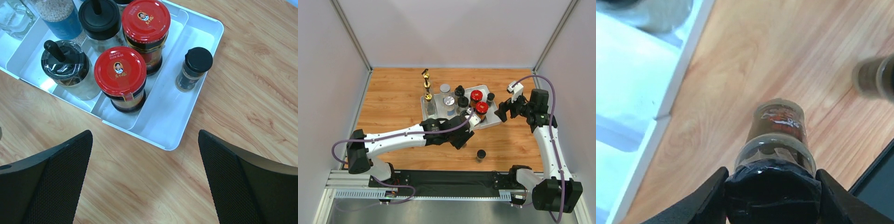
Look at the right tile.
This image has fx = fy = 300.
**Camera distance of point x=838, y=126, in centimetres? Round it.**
30 cm

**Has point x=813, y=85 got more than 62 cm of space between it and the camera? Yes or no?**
no

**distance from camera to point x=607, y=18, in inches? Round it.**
12 in

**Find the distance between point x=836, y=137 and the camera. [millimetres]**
297 mm

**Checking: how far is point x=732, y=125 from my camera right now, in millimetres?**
305 mm

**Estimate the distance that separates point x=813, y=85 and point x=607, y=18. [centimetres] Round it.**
20 cm

